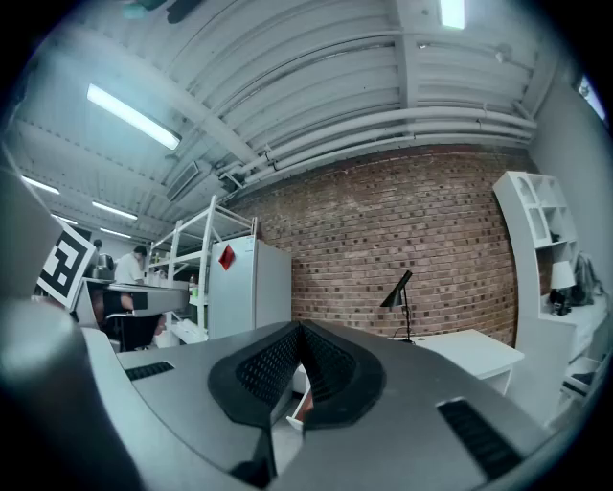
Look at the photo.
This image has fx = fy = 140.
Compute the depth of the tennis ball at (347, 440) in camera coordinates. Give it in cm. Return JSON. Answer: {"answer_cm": null}
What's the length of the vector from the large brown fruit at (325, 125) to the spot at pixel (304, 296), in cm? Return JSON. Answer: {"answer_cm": null}
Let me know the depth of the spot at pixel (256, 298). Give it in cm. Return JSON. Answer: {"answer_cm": 86.4}
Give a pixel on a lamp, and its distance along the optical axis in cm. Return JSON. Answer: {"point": [397, 291], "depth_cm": 83.2}
